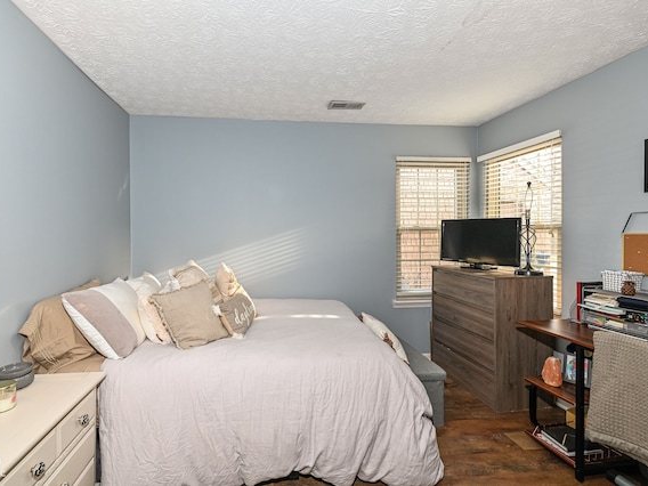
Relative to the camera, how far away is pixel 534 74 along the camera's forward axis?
9.27ft

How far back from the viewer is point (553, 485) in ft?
7.05

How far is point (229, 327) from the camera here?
7.92ft

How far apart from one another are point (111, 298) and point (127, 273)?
1.56 m

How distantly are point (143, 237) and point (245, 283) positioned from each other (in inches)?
44.4

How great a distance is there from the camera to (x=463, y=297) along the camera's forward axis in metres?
3.39

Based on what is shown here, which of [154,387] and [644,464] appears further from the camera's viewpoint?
[154,387]

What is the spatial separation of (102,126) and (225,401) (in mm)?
2450

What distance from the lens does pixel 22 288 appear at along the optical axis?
1.97 m

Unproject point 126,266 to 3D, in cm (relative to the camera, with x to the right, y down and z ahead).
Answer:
(-191, 22, 357)

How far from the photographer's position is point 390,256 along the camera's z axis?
4.13 meters

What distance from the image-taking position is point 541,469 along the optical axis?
2.29 metres

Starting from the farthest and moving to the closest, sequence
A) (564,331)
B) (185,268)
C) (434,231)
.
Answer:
(434,231) > (185,268) > (564,331)

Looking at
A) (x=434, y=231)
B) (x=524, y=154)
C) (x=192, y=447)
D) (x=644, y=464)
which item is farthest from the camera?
(x=434, y=231)

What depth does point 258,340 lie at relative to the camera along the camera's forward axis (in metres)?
2.36

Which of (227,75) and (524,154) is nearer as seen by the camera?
(227,75)

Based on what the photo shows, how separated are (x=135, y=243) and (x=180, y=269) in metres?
1.07

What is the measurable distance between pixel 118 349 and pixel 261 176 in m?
2.30

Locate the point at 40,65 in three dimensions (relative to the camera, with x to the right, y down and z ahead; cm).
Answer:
(-164, -103, 214)

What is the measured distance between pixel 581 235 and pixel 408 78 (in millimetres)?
1801

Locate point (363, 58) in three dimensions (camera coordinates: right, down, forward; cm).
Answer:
(26, -124, 252)

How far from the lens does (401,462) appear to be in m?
2.05
